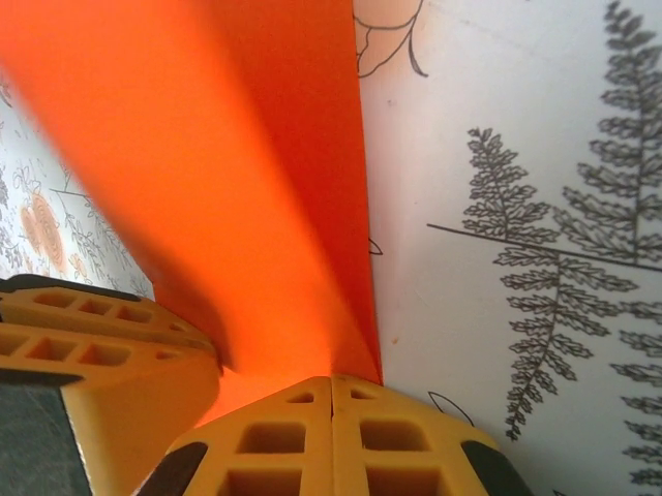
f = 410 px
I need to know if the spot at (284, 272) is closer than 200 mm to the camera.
Yes

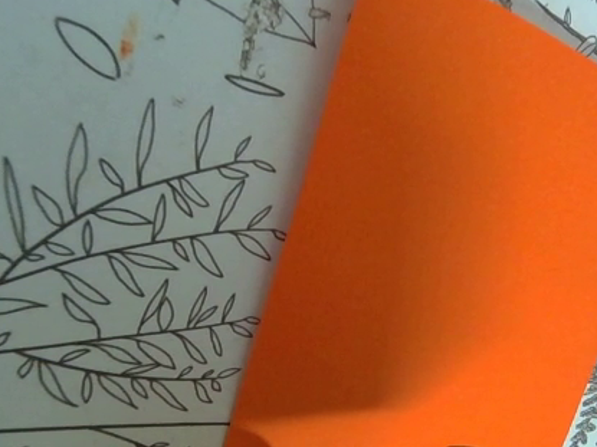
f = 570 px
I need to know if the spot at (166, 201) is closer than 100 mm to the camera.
Yes

